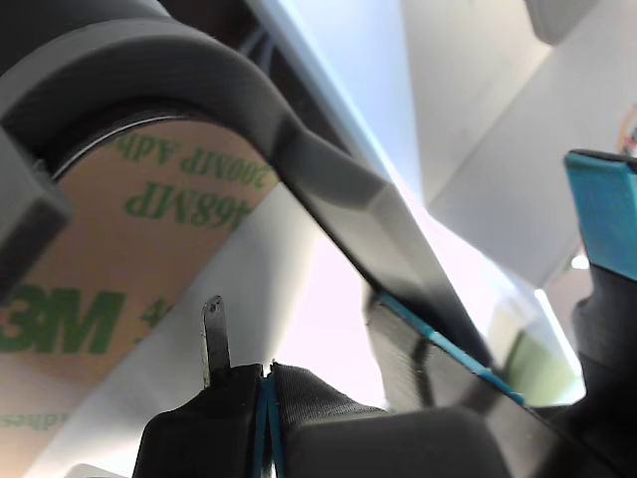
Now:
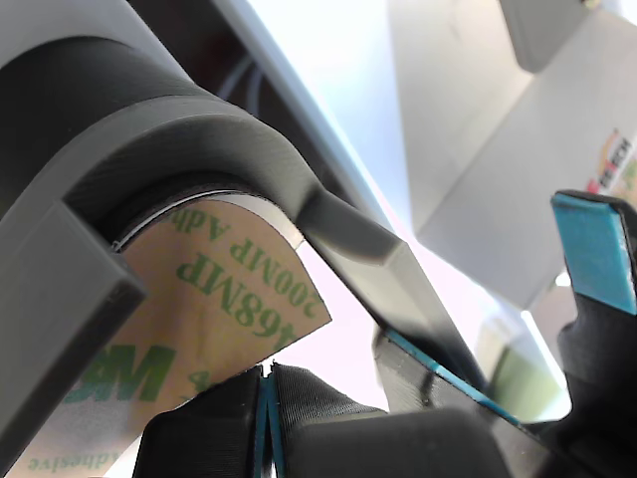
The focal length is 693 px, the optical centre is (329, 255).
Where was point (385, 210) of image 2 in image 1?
[394, 180]
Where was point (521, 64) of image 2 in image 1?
[538, 35]
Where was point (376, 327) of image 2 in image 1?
[368, 288]
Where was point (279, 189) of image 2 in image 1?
[250, 123]
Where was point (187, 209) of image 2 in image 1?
[136, 135]
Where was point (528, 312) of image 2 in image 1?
[542, 290]
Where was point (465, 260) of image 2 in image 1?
[477, 235]
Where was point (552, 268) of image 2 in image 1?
[568, 246]
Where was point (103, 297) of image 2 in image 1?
[19, 219]
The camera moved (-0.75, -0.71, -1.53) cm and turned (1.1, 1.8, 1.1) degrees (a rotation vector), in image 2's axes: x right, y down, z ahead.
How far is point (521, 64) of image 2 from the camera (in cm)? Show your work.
In image 1: (538, 35)
Lens distortion: too large to triangulate
Estimated depth: about 34.5 cm
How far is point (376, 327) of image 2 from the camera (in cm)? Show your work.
In image 1: (368, 288)
Lens distortion: small
With the camera's turn undone = (368, 288) rotated by (-1.1, -1.8, -1.1) degrees = (347, 301)
Disparity in x = 347 - 376 = -29 px
Pixels from centre = 347 - 329 = 18 px
Depth = (focal length * move right - pixels from centre * move ahead) / disparity = (693 * (-0.75) - 18 * (-1.53)) / (-29) = (-519.75 - (-27.54)) / (-29) = -492.21 / (-29) = 17.0 cm
